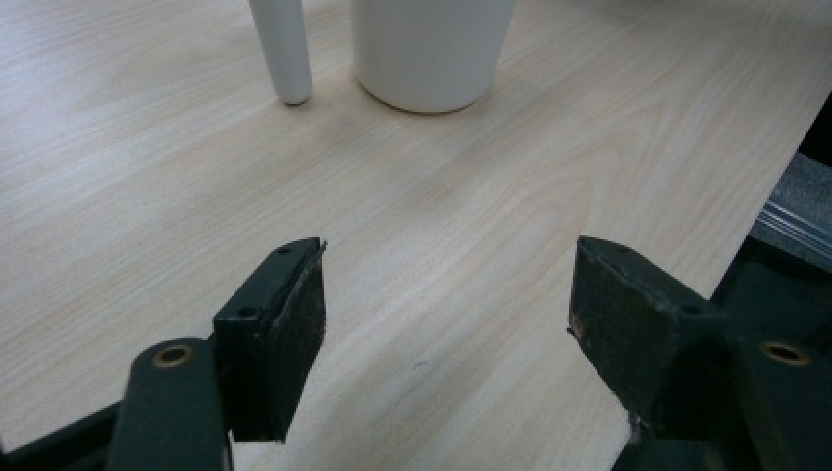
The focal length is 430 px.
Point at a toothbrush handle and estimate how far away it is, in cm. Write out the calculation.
Position in the image: (287, 44)
Endpoints: (265, 53), (306, 45)
Apparent span = √((306 - 265)² + (53 - 45)²) = 42 px
Actual span ≈ 1.7 cm
Distance from the camera = focal length × actual span / apparent span = 430 × 1.7 / 42 = 17.4 cm
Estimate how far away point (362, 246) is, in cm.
15.5
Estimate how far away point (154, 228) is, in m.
0.152
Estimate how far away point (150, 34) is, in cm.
22.2
